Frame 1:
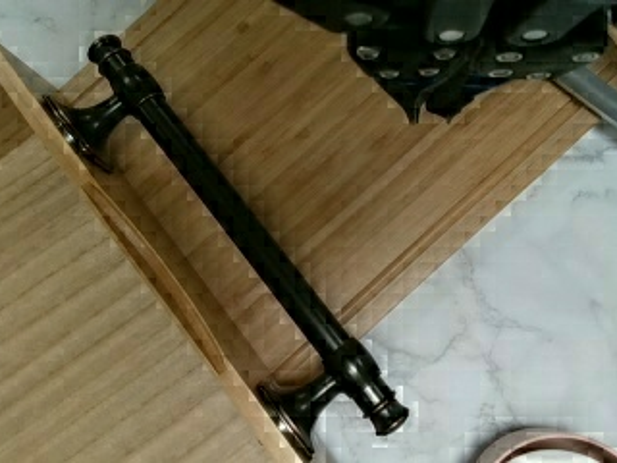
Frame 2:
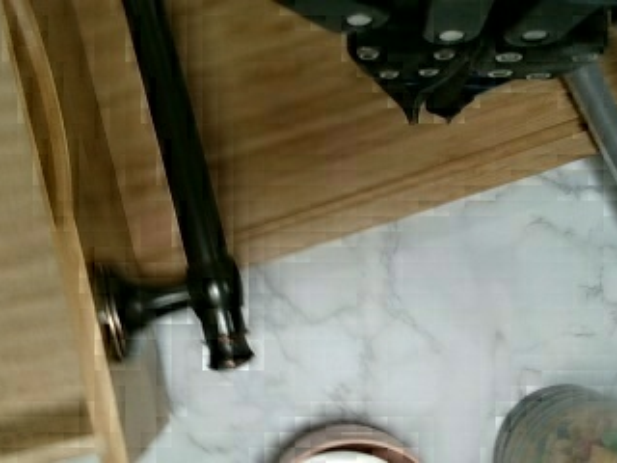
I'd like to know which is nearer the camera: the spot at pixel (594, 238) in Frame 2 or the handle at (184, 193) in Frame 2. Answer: the handle at (184, 193) in Frame 2
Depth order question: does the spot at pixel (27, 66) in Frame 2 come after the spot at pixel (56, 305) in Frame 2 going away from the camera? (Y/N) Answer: N
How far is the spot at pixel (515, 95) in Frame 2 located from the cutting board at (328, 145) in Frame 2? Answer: 0.122m
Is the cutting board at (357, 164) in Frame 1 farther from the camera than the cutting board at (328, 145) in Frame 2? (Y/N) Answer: Y
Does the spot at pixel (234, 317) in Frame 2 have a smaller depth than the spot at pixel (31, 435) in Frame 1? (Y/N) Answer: Y
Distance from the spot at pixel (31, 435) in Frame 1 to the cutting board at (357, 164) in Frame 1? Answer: 0.300m
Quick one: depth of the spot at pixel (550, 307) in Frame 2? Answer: 0.379m
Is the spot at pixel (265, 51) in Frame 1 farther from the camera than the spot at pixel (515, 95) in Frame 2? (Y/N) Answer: Y
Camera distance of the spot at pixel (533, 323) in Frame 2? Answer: 0.378m
